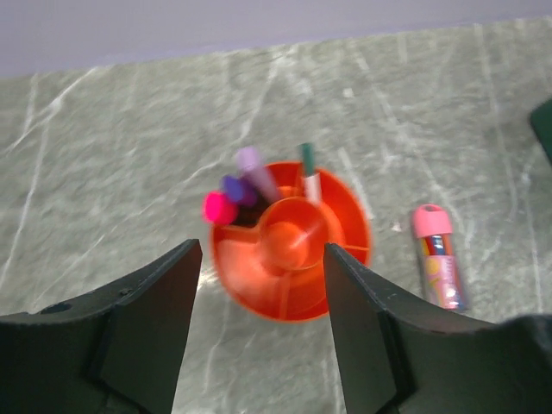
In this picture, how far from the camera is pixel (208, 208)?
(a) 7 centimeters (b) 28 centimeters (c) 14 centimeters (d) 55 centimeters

b

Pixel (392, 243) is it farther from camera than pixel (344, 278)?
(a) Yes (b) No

a

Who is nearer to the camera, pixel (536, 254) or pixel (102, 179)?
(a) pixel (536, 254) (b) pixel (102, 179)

b

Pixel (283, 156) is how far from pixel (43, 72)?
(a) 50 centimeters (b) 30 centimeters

b

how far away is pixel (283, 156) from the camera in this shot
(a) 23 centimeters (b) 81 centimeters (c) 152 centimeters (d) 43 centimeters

d

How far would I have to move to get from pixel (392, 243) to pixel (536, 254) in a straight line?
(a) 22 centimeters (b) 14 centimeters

a

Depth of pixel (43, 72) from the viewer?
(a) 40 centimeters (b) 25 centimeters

a

